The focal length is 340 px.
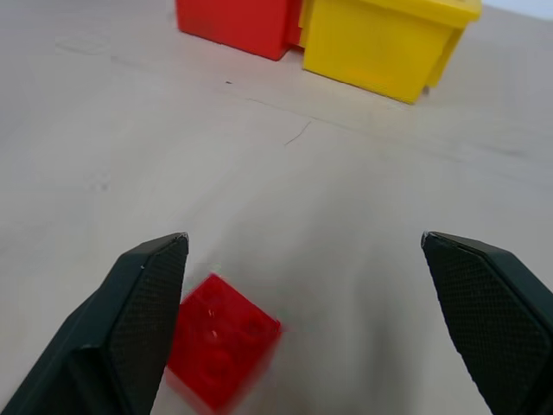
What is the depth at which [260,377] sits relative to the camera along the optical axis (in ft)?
0.384

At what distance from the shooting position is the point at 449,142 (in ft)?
0.788

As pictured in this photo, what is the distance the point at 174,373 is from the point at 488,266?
8.2 cm

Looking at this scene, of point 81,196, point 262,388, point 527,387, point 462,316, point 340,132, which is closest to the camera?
point 527,387

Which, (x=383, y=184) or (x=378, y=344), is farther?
(x=383, y=184)

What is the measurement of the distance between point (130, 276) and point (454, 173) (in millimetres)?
207

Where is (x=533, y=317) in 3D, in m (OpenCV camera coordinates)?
(0.046, 0.020, 0.060)

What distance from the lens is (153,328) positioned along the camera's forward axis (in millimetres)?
73

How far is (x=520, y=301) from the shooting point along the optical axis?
63 millimetres

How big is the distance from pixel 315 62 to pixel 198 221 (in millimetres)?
182

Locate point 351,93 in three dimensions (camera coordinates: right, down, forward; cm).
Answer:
(6.0, -8.8, 26.7)

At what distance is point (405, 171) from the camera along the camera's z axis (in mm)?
210

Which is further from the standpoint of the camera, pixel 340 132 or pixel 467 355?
pixel 340 132

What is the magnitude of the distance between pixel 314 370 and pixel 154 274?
7.5cm

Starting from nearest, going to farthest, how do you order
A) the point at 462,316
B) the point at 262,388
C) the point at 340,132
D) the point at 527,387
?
the point at 527,387 → the point at 462,316 → the point at 262,388 → the point at 340,132

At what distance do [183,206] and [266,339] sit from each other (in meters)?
0.085

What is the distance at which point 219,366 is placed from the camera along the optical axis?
0.095 m

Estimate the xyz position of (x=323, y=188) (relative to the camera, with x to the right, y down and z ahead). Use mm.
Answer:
(27, -10, 188)

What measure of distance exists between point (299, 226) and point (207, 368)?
85 mm

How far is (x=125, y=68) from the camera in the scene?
248 millimetres

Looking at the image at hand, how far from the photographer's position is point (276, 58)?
285mm

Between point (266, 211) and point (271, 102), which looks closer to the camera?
point (266, 211)

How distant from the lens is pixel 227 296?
4.30 inches
